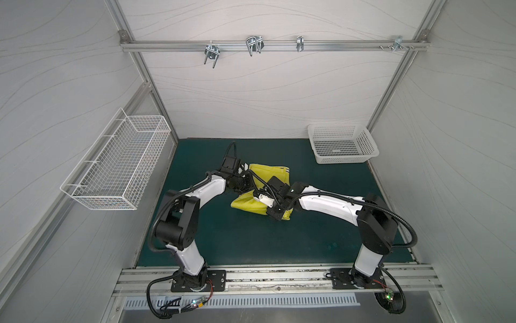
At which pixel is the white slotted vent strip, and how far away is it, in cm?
(256, 302), 71.6 cm
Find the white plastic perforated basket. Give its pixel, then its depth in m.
(348, 143), 1.220 m
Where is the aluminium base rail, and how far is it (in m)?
(241, 278), 0.765 m
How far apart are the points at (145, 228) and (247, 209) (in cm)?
51.0
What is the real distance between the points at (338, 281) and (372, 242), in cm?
37.9
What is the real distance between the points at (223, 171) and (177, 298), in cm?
50.2
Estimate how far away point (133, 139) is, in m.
0.801
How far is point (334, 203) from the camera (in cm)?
53.3
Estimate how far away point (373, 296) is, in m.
0.723
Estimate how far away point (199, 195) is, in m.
0.537
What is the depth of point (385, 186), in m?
1.071
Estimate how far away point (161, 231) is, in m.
0.489
